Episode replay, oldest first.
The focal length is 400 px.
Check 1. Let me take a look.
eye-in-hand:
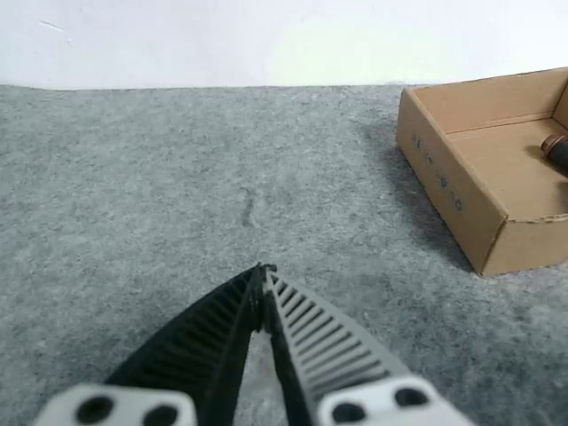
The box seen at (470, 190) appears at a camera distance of 9.2 inches.
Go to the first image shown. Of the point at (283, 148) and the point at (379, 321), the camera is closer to the point at (379, 321).
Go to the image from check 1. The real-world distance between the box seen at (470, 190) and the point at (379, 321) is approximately 3.7 inches.
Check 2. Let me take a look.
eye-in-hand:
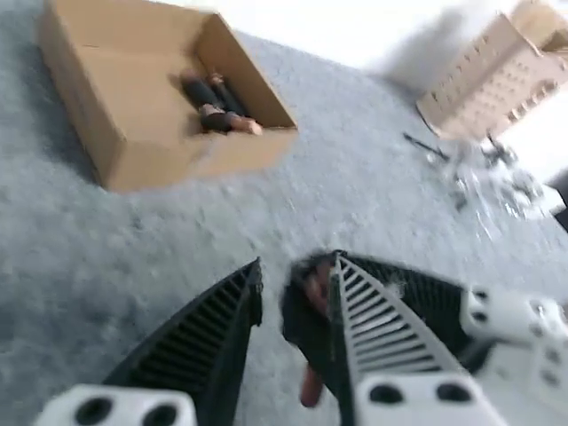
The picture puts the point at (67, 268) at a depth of 8.7 inches.
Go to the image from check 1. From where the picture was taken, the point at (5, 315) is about 9.9 inches away.
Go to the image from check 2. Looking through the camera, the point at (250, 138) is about 11.3 inches away.
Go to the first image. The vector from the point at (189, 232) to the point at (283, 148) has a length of 4.7 inches.
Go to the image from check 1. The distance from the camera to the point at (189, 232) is 11.4 inches.
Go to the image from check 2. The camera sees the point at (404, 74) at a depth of 24.1 inches.
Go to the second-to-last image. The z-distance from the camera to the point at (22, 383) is 8.5 inches.
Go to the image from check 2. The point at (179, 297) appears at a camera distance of 9.5 inches.
